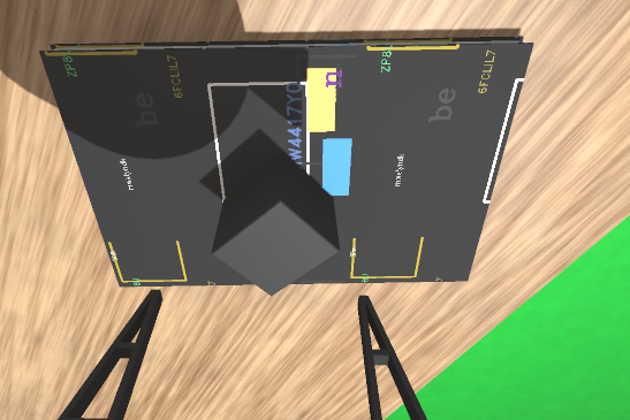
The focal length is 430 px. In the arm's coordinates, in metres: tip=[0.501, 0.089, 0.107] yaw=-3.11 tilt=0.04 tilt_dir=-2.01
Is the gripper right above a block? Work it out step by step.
Block: pixel (276, 226)
Going straight down, the gripper lands at: (266, 218)
Offset right in the picture ≈ 0.004 m
Offset up in the picture ≈ -0.003 m
Picture right, in the arm's axes = (cos(yaw), sin(yaw)) = (cos(-3.11), sin(-3.11)) = (-1.000, -0.032)
Picture up, in the arm's axes = (-sin(yaw), cos(yaw)) = (0.032, -1.000)
Move = offset right · picture right + offset up · picture up = 0.004 · (-1.000, -0.032) + (-0.003) · (0.032, -1.000) = (-0.004, 0.003) m
New position = tip + move = (0.501, 0.089) + (-0.004, 0.003) = (0.497, 0.092) m
Distance to move = √((-0.004)² + 0.003²) = 0.005 m
Lined up (within 0.02 m)? 0.005 < 0.02, so yes
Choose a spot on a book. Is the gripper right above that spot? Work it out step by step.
Book: pixel (310, 104)
Going straight down, the gripper lands at: (266, 218)
Offset right in the picture ≈ 0.017 m
Offset up in the picture ≈ 0.032 m
Picture right, in the arm's axes = (cos(yaw), sin(yaw)) = (cos(-3.11), sin(-3.11)) = (-1.000, -0.032)
Picture up, in the arm's axes = (-sin(yaw), cos(yaw)) = (0.032, -1.000)
Move = offset right · picture right + offset up · picture up = 0.017 · (-1.000, -0.032) + 0.032 · (0.032, -1.000) = (-0.016, -0.033) m
New position = tip + move = (0.501, 0.089) + (-0.016, -0.033) = (0.485, 0.056) m
Distance to move = √((-0.016)² + (-0.033)²) = 0.037 m
Lined up (within 0.02 m)? 0.037 ≥ 0.02, so no
